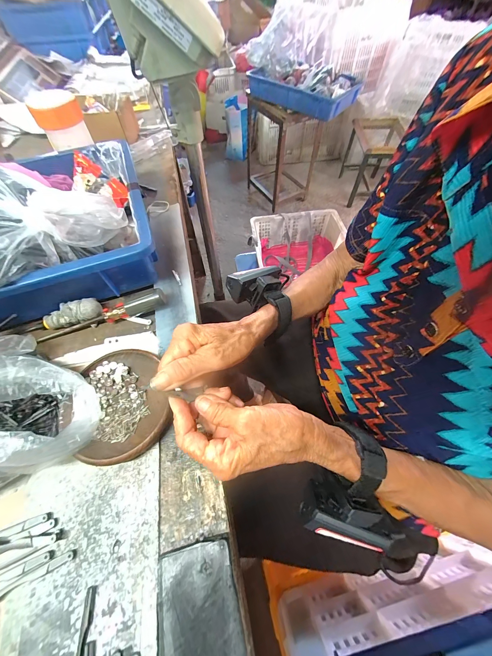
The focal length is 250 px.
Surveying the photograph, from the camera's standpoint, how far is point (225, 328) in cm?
23.5

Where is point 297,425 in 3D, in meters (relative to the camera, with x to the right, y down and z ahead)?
(0.041, 0.077, 0.194)

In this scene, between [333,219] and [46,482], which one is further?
[333,219]

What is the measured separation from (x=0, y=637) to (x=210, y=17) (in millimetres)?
688

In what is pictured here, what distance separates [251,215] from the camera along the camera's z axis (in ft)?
4.776

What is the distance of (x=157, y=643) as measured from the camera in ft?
0.590

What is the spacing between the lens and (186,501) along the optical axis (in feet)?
0.742

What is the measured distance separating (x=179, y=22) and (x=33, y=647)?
0.662 metres

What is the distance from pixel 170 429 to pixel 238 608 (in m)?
0.146

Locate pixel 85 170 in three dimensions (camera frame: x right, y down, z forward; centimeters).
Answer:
(-23.5, -23.2, 36.2)

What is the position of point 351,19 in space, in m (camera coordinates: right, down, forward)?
(0.473, -1.383, 1.106)

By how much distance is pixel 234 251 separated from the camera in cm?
130.0

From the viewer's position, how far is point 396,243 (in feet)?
0.825

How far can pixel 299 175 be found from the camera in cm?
169.6

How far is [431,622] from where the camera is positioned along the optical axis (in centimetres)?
31.2

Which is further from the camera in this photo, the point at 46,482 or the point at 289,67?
the point at 289,67

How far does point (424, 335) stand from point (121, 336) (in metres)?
0.328

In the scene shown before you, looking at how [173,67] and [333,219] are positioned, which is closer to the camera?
[173,67]

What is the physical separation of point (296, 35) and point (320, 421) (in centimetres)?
189.5

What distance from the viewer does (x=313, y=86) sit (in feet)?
3.128

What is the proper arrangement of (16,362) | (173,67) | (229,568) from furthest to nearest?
(173,67) → (16,362) → (229,568)

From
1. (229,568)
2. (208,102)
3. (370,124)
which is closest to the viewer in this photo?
(229,568)

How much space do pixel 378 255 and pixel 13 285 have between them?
1.270ft
